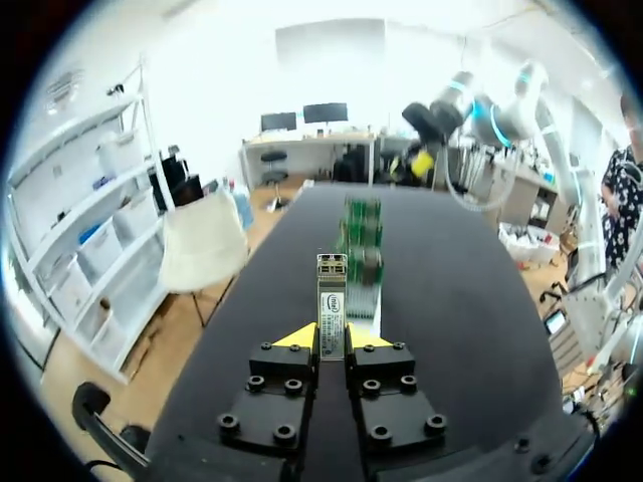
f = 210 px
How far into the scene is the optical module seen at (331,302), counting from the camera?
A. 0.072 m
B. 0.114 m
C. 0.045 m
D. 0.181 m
B
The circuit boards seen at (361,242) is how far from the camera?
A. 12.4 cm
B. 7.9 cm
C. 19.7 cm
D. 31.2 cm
D
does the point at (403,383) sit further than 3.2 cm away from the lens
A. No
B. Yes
B
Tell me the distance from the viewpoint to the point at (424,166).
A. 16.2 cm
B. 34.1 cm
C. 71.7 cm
B
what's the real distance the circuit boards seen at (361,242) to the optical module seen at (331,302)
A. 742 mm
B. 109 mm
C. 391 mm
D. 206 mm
D
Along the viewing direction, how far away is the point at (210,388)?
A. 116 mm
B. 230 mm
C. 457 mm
B
